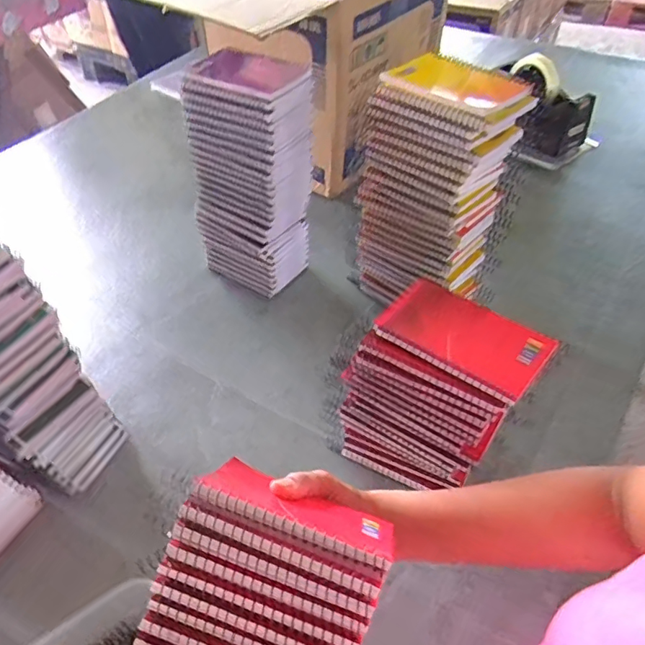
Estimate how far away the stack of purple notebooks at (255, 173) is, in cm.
67.1
